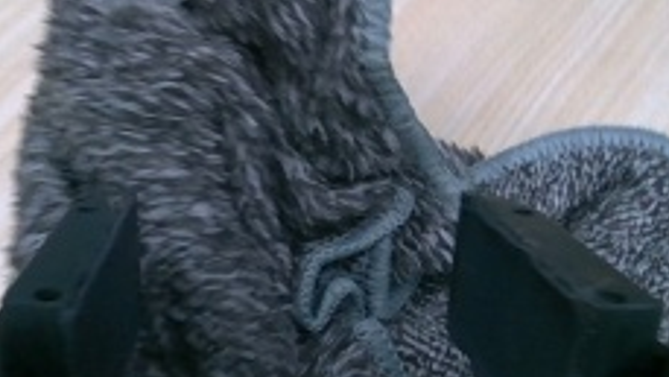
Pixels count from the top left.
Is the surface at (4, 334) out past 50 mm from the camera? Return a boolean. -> true
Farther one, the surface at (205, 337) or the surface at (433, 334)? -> surface at (433, 334)
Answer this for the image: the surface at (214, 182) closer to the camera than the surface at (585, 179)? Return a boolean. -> true
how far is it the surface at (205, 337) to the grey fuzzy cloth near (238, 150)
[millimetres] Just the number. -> 43
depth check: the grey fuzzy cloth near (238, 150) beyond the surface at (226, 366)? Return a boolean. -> true
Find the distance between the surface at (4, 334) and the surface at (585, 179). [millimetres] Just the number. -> 126
